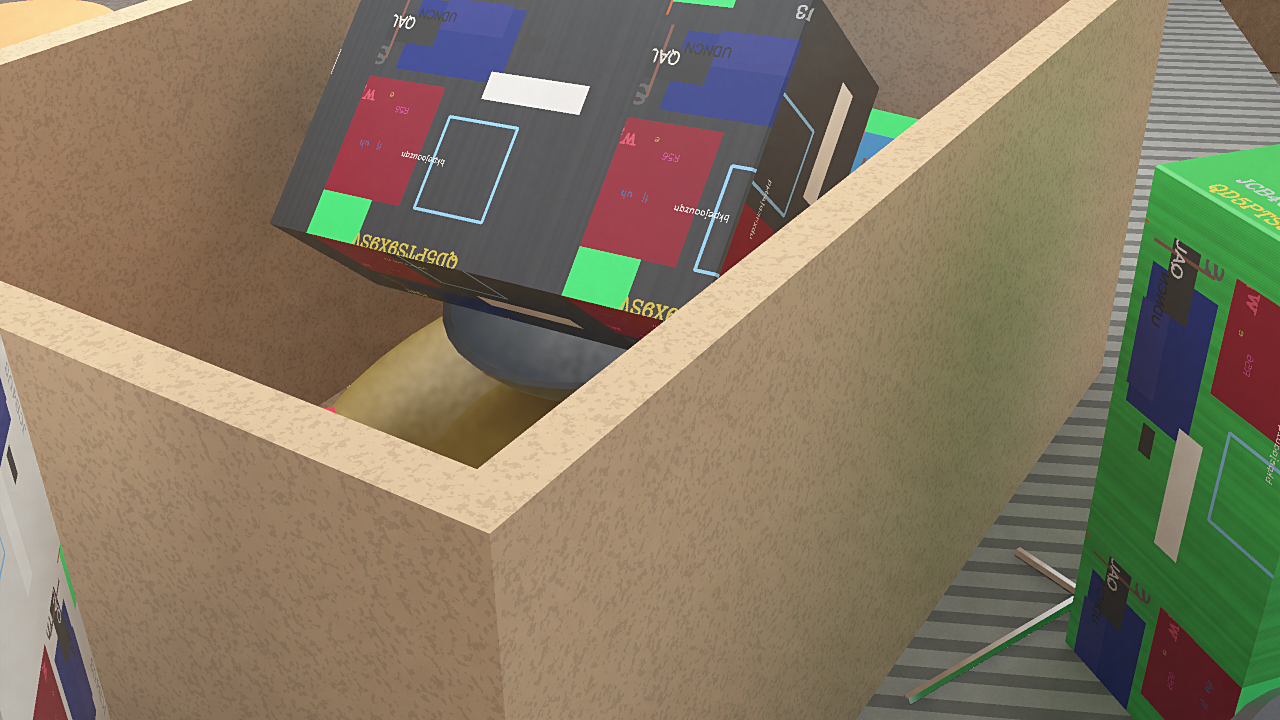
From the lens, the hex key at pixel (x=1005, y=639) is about 43 centimeters away.
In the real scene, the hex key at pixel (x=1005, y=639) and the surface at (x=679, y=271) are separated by 16 centimeters, point to point.
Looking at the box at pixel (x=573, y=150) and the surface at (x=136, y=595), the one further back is the box at pixel (x=573, y=150).
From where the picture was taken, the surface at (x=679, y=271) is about 37 centimeters away.
